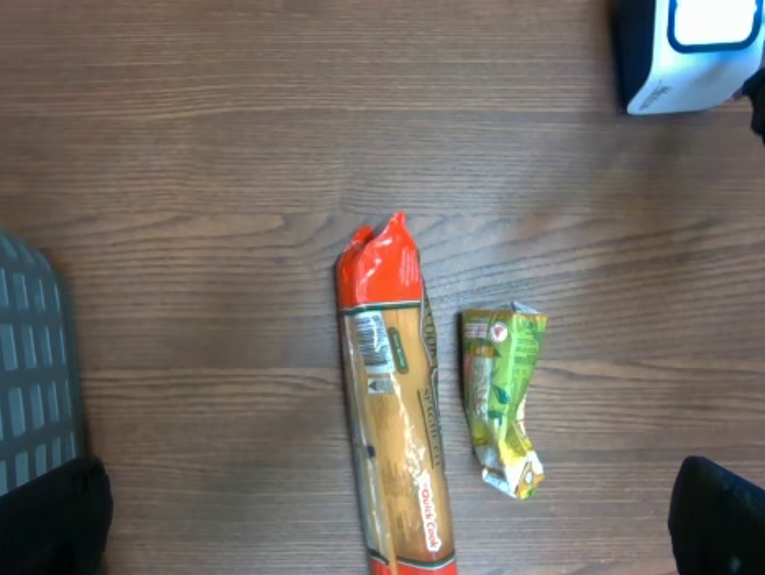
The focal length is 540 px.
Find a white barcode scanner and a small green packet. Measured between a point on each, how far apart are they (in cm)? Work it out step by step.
White barcode scanner: pixel (691, 41), depth ≈ 39.5 cm
Small green packet: pixel (504, 331), depth ≈ 37.8 cm
Gap in the image plane ≈ 25.9 cm
Depth gap = 39.5 - 37.8 = 1.7 cm
Straight-line distance = √(gap in the image plane² + depth gap²) = √(25.9² + 1.7²) = 26.0 cm
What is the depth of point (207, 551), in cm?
40.9
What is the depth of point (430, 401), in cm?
38.9
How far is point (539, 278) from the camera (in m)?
0.442
